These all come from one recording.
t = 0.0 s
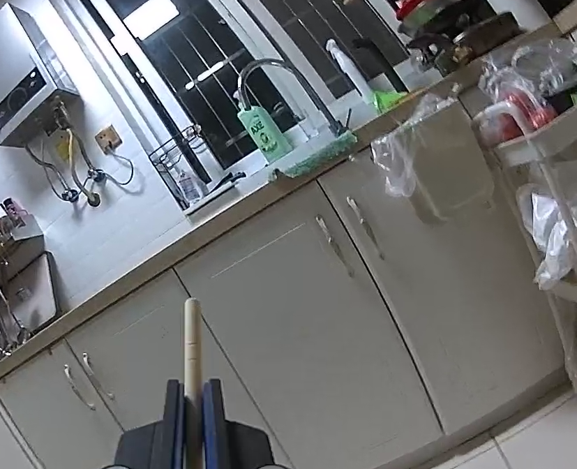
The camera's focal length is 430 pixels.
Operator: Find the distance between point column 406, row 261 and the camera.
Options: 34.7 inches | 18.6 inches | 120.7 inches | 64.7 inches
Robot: 34.7 inches
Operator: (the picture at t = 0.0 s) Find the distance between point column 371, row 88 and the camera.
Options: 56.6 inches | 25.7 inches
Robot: 56.6 inches
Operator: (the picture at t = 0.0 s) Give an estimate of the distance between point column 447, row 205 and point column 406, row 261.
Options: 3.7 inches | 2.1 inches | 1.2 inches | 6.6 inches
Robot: 6.6 inches
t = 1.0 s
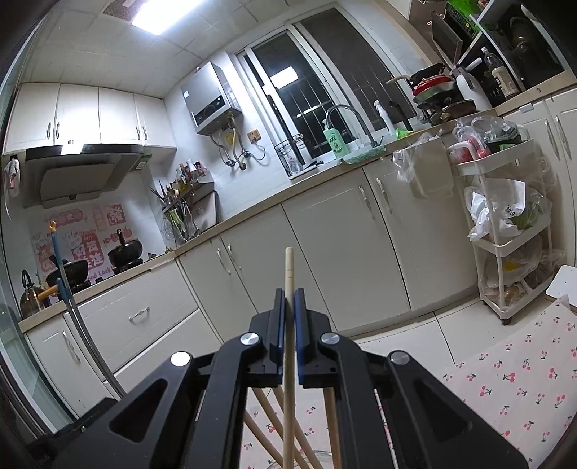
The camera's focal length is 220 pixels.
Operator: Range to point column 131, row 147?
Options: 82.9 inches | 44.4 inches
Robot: 44.4 inches
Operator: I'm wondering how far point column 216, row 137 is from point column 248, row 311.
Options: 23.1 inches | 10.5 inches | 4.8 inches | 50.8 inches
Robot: 50.8 inches
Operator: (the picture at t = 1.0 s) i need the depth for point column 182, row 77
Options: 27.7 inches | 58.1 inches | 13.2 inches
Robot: 58.1 inches
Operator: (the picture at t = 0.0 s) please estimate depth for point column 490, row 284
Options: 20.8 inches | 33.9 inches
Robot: 33.9 inches
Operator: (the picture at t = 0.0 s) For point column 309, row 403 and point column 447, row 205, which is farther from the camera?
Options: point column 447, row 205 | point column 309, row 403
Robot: point column 309, row 403
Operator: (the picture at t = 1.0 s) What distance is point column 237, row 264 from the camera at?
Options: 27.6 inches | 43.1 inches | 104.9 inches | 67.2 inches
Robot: 43.1 inches
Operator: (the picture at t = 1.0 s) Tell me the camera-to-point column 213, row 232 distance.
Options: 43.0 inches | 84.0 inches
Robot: 43.0 inches
